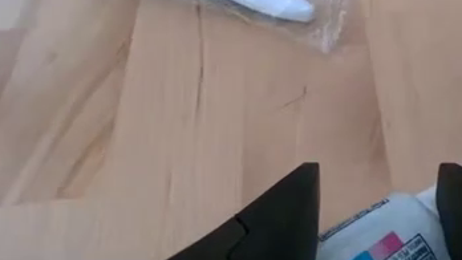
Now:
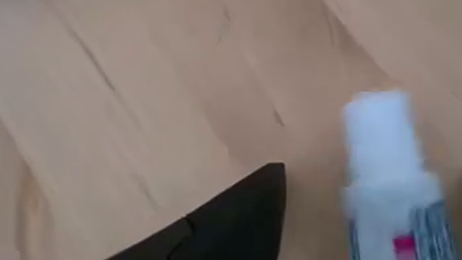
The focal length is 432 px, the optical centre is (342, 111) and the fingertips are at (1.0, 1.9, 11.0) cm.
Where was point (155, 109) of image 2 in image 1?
[214, 131]
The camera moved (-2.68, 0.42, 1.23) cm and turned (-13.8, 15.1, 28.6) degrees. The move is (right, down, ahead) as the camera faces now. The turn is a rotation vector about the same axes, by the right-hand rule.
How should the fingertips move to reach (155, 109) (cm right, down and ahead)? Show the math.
Match in image 1: (214, 131)
Lens distortion: small
With the camera's turn undone = (214, 131) rotated by (13.8, -15.1, -28.6) degrees = (84, 123)
Shift in x = 84 - 155 = -71 px
Pixels from centre = 84 - 342 = -258 px
Depth = (focal length * move right - pixels from centre * move ahead) / shift = (432 * (-2.68) - (-258) * 1.23) / (-71) = (-1157.76 - (-317.34)) / (-71) = -840.42 / (-71) = 11.8 cm
Right of the camera = (x - centre x) * depth / focal length = (155 - 342) * 11.8 / 432 = -5.1 cm
Down from the camera = (y - centre y) * depth / focal length = (109 - 111) * 11.8 / 432 = -0.1 cm
Offset = (right, down, depth) - fingertips = (-5.1, -0.1, 11.8) - (1.0, 1.9, 11.0) = (-6.1, -2.0, 0.8) cm
Between the fingers? no
